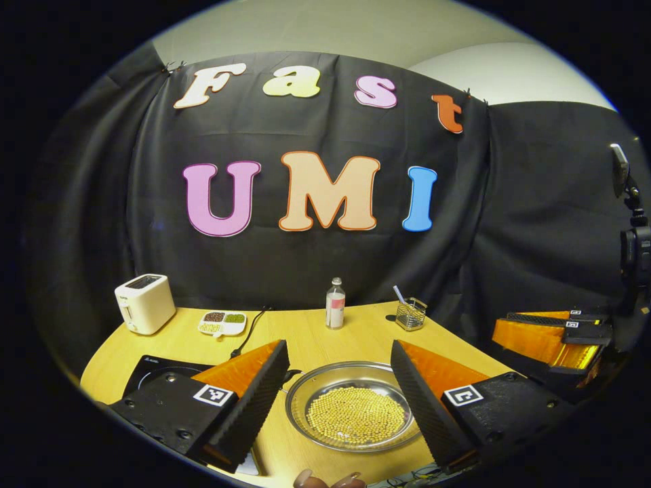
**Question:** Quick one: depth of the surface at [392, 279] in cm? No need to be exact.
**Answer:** About 84 centimeters from the camera.

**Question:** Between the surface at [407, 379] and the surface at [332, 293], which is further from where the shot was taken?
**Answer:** The surface at [332, 293] is further.

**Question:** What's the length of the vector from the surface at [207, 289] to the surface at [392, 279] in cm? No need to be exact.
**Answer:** Estimated: 75 centimeters.

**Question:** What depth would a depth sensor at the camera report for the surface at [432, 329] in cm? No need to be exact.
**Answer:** I'd estimate 62 centimeters.

